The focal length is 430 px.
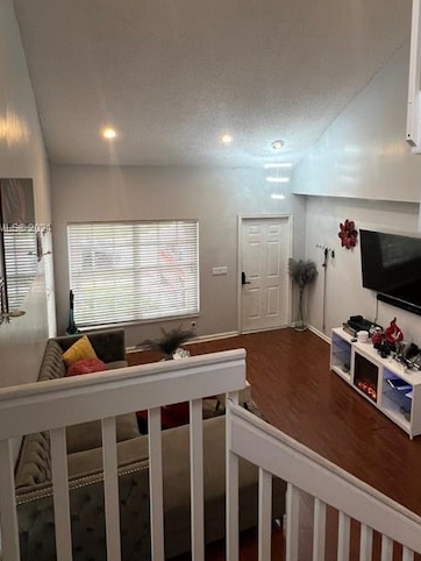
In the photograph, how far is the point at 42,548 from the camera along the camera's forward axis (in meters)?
2.38

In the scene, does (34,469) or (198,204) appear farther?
(198,204)

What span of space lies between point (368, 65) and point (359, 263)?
254 centimetres

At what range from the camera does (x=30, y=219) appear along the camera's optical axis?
11.2ft

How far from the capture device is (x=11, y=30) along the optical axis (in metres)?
2.77

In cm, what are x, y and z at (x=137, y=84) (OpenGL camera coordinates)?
(-64, 179, -379)

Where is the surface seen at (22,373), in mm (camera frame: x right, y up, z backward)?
(-1216, -582, -3155)

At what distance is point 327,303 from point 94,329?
336 centimetres

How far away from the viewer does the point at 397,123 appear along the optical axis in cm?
388

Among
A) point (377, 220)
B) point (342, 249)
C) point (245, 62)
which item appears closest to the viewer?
point (245, 62)

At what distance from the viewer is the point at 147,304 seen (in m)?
6.48

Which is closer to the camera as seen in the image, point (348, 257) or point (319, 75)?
point (319, 75)

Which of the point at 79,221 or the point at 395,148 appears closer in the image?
the point at 395,148

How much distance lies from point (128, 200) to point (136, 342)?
203 cm

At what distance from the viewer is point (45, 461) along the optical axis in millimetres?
2875

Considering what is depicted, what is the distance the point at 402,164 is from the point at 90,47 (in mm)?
2967

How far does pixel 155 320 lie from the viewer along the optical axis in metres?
6.50

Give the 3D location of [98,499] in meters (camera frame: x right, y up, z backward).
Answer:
(-0.54, -1.09, -2.44)

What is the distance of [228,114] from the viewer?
4452 mm

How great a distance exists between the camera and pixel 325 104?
451cm

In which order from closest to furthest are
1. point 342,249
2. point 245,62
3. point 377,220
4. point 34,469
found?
point 34,469 → point 245,62 → point 377,220 → point 342,249

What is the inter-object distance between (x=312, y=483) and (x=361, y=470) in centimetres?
260

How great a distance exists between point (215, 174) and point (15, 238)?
3.92 meters
